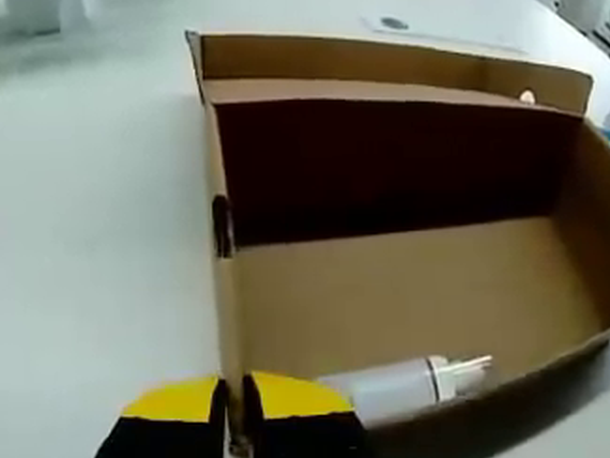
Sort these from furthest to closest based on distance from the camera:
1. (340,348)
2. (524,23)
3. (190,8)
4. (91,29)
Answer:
1. (524,23)
2. (190,8)
3. (91,29)
4. (340,348)

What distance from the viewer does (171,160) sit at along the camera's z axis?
285 millimetres

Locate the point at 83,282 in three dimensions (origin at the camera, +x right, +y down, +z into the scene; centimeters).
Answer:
(-13.3, 3.5, 21.2)

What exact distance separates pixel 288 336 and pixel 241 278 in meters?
0.05

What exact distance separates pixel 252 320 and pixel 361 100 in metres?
0.13

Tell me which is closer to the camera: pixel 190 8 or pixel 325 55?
pixel 325 55

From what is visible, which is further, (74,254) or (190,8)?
(190,8)

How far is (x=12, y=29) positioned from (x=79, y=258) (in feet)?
1.51

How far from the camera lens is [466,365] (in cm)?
19.3

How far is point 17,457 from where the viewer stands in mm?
142

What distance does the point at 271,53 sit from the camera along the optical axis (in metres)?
0.32

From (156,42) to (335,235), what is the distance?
32.0cm

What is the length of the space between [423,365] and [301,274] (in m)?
0.09

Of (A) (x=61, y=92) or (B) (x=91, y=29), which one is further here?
(B) (x=91, y=29)

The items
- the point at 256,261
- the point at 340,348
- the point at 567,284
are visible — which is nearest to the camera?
the point at 340,348

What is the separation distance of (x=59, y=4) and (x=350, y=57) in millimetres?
374

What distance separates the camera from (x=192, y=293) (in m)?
0.22

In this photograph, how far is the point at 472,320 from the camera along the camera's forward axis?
0.24 m

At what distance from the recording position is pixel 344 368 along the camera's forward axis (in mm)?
201

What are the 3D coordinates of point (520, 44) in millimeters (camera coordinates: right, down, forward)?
(398, -311, 573)

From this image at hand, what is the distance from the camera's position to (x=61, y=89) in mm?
326

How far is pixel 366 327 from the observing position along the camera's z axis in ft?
0.73

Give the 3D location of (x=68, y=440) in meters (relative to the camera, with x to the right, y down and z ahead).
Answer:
(-0.115, 0.113, 0.156)
